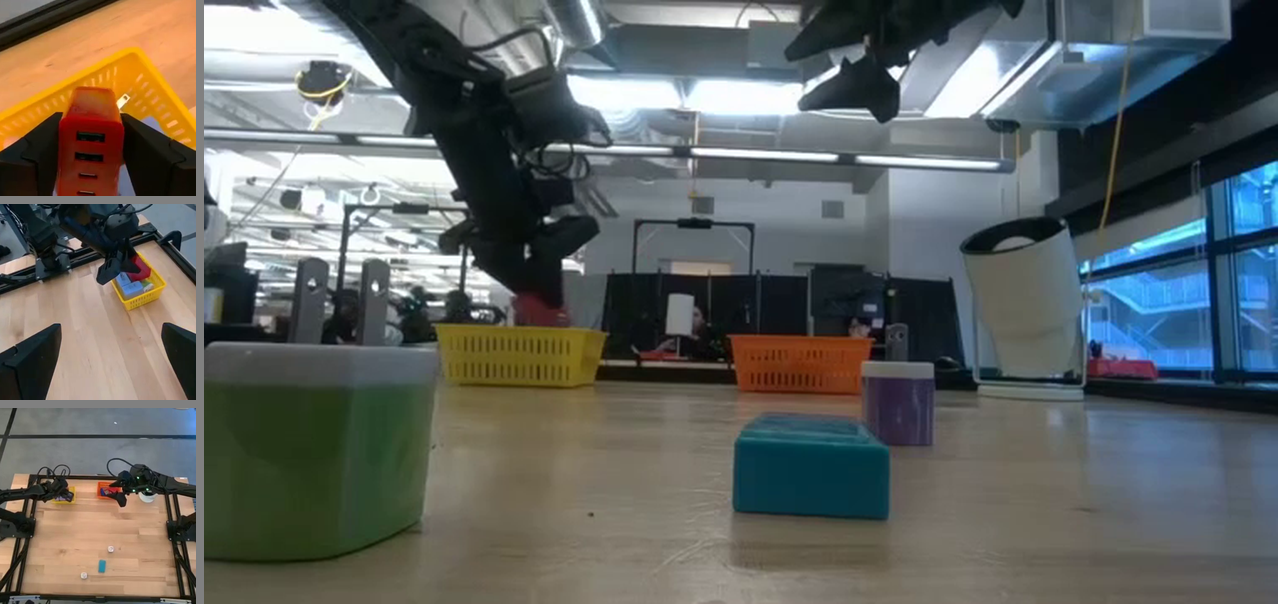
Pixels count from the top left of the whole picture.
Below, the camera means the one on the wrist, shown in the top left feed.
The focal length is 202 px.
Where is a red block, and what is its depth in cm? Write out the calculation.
Position in the image: (90, 135)
Edge pixels: (59, 140), (122, 143)
Size in the image = √((122 − 59)² + (143 − 140)²) = 63 px
Real size ≈ 2.5 cm
Distance from the camera = focal length × real size / size in the image = 202 × 2.5 / 63 = 8.0 cm
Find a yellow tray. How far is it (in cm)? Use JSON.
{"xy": [152, 97], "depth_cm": 15.6}
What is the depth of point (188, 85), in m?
0.198
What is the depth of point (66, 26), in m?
0.233
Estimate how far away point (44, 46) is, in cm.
22.6
